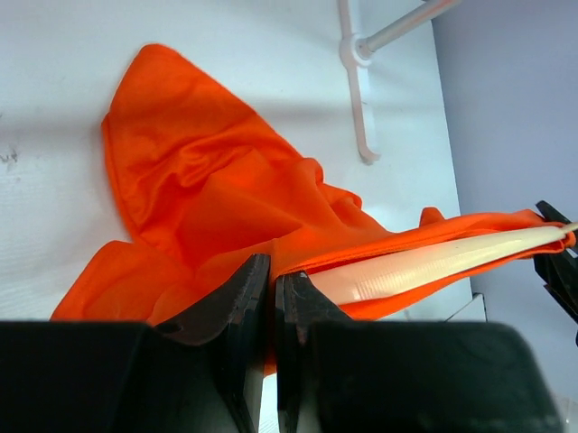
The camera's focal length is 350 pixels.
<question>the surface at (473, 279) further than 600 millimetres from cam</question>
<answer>Yes</answer>
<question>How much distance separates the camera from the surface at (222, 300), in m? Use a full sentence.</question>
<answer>From the viewpoint of this photo, the surface at (222, 300) is 0.092 metres away.</answer>
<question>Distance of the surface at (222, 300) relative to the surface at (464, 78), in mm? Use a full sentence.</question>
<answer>Between the surface at (464, 78) and the surface at (222, 300), the distance is 910 millimetres.</answer>
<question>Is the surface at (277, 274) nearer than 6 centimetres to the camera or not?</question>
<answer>No</answer>
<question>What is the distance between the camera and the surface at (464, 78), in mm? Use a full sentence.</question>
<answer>The z-distance from the camera to the surface at (464, 78) is 811 millimetres.</answer>
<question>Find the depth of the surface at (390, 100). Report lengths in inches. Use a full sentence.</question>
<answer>The distance from the camera to the surface at (390, 100) is 26.7 inches.</answer>
